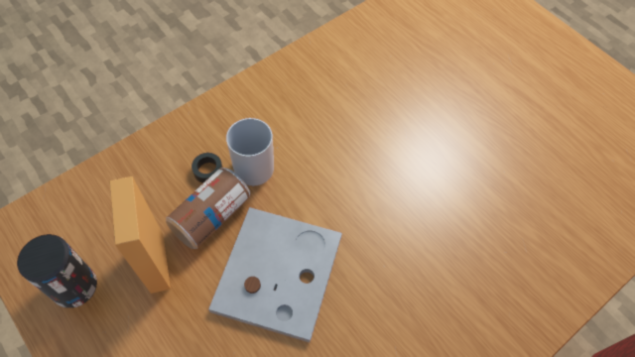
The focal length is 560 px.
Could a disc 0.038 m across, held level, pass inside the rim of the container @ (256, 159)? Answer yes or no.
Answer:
yes
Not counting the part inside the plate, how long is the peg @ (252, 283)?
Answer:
0.008 m
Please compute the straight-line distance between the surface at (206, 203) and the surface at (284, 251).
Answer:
0.137 m
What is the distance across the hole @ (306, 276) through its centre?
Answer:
0.023 m
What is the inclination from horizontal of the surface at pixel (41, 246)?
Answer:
0 degrees
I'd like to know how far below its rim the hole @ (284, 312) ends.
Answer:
0.009 m
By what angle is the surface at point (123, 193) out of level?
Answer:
0 degrees
